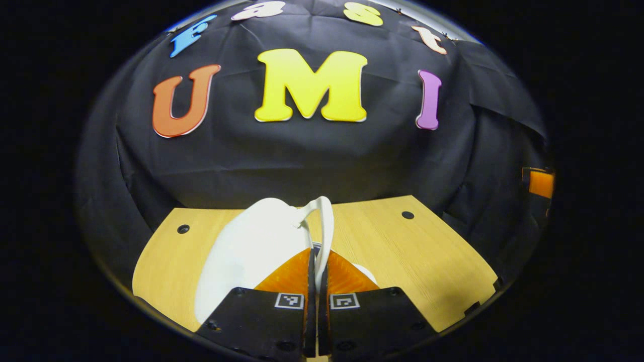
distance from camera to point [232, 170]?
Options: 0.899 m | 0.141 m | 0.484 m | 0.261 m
0.484 m
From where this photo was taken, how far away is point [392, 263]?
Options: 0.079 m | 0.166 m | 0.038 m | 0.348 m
0.348 m
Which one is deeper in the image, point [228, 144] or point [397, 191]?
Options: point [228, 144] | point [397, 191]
point [397, 191]
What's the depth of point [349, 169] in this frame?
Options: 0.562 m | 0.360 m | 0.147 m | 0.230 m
0.562 m
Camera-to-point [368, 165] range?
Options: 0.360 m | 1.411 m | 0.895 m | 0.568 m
0.568 m
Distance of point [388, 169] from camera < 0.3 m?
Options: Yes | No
No
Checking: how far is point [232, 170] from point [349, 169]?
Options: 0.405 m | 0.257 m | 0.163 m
0.405 m
